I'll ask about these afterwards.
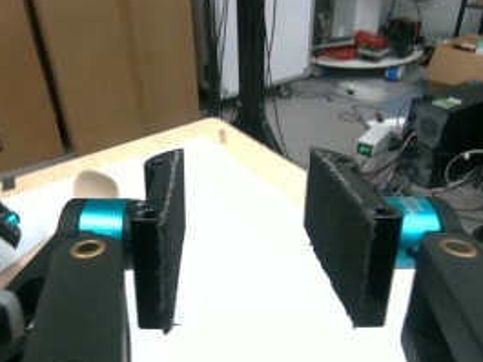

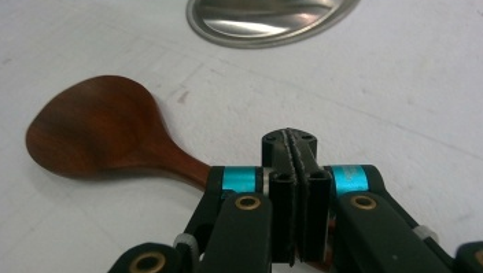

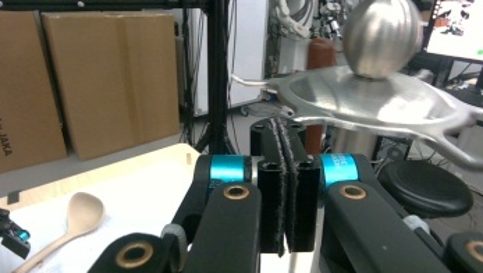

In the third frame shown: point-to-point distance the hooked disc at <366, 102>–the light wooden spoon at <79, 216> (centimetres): 61.2
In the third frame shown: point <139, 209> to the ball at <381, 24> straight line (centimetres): 61.5
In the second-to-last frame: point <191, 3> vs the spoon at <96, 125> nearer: spoon at <96, 125>
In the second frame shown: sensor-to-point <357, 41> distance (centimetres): 18.1
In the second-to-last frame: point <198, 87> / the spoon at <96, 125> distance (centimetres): 6.4
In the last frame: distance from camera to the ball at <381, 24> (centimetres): 12.2
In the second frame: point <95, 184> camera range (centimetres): 16.5
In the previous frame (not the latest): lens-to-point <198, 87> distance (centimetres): 19.3
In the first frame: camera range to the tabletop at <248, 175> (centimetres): 65.0
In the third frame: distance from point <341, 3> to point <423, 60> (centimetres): 102.8
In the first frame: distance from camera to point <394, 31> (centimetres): 322.8
